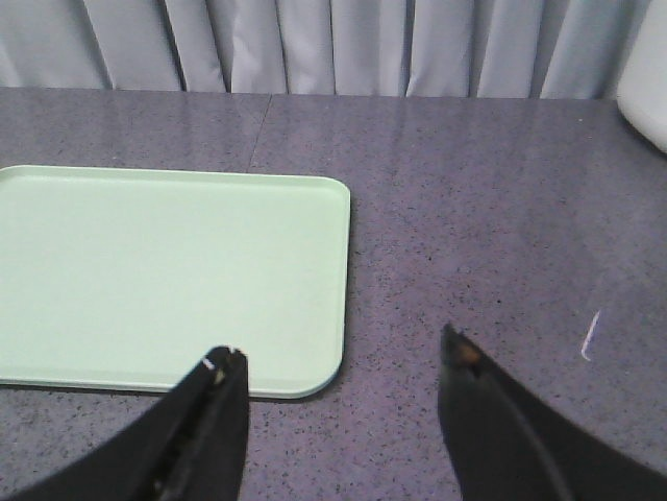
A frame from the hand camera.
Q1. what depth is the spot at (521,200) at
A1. Estimated at 20.5 in.

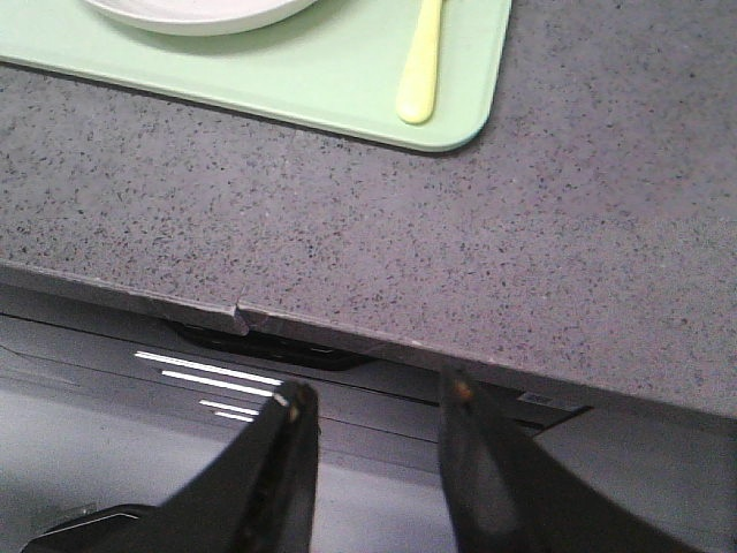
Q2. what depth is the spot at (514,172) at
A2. Estimated at 13.2 in.

